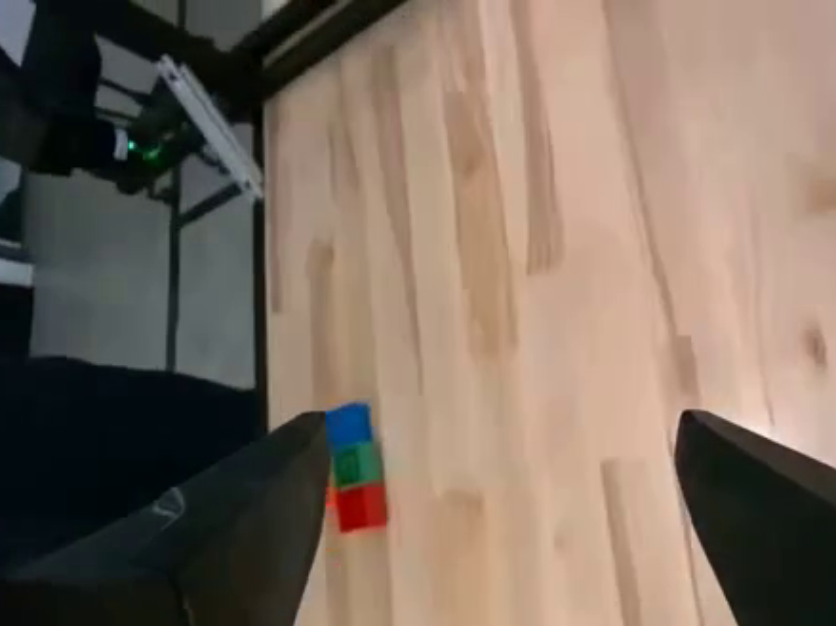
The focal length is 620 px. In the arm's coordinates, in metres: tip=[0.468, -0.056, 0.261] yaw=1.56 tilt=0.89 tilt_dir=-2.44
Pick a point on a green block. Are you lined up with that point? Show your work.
Green block: at (355, 463)
Where the gripper would land if lowered straight down: (810, 486)
Gap right in the image ≈ -0.300 m
Gap up in the image ≈ 0.023 m
Image right, in the arm's axes = (cos(yaw), sin(yaw)) = (cos(1.56), sin(1.56)) = (0.011, 1.000)
Image up, in the arm's axes = (-sin(yaw), cos(yaw)) = (-1.000, 0.011)
Move = gap right · image right + gap up · image up = -0.300 · (0.011, 1.000) + 0.023 · (-1.000, 0.011) = (-0.026, -0.300) m
Target = tip + move = (0.468, -0.056) + (-0.026, -0.300) = (0.442, -0.356) m
Length of the move = √((-0.026)² + (-0.300)²) = 0.301 m
Lined up (within 0.02 m)? 0.301 ≥ 0.02, so no
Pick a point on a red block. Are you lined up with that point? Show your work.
Red block: at (358, 501)
Where the gripper would land if lowered straight down: (810, 486)
Gap right in the image ≈ -0.297 m
Gap up in the image ≈ -0.005 m
Image right, in the arm's axes = (cos(yaw), sin(yaw)) = (cos(1.56), sin(1.56)) = (0.011, 1.000)
Image up, in the arm's axes = (-sin(yaw), cos(yaw)) = (-1.000, 0.011)
Move = gap right · image right + gap up · image up = -0.297 · (0.011, 1.000) + (-0.005) · (-1.000, 0.011) = (0.002, -0.297) m
Target = tip + move = (0.468, -0.056) + (0.002, -0.297) = (0.470, -0.353) m
Length of the move = √(0.002² + (-0.297)²) = 0.297 m
Lined up (within 0.02 m)? 0.297 ≥ 0.02, so no
